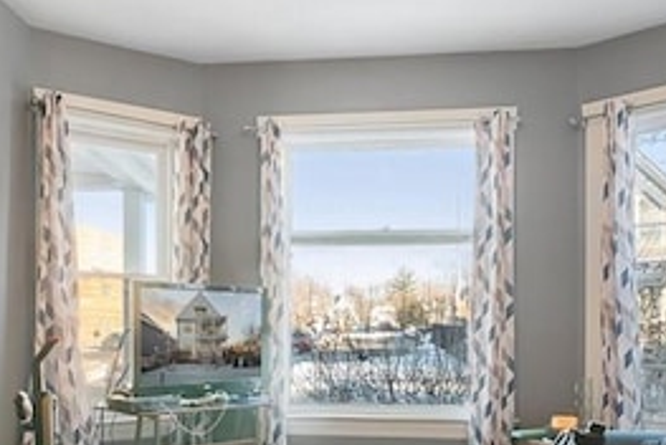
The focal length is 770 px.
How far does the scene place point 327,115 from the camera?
4.70 m

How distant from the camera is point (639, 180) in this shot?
14.4 ft

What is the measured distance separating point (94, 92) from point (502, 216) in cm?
236

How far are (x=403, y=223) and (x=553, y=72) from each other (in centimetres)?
117

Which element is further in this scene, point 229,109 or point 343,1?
point 229,109

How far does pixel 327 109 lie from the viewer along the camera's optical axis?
15.5ft

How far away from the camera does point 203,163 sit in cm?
456

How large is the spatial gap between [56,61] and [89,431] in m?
2.00

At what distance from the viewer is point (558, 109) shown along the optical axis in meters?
4.65

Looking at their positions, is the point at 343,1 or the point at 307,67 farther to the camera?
the point at 307,67

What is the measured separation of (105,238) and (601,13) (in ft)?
9.34

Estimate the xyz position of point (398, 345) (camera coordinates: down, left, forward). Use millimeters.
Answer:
(749, -385, 4629)

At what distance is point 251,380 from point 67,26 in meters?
2.12

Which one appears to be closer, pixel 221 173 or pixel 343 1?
pixel 343 1

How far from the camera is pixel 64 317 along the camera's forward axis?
3865 millimetres

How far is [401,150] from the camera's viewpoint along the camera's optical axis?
15.7 ft

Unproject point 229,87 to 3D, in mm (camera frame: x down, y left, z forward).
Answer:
(-782, 636, 4782)

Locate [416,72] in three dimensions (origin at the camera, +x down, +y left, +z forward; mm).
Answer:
(-836, -463, 4728)

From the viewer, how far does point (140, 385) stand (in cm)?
373

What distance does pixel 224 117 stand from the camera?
475cm

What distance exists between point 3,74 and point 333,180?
6.29 feet
